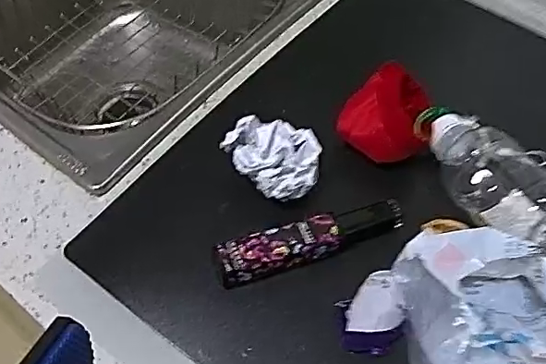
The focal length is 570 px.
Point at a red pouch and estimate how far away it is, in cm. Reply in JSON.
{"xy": [378, 120], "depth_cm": 39.0}
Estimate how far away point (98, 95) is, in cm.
66.1
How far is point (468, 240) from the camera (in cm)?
31.5
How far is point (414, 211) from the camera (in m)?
0.395
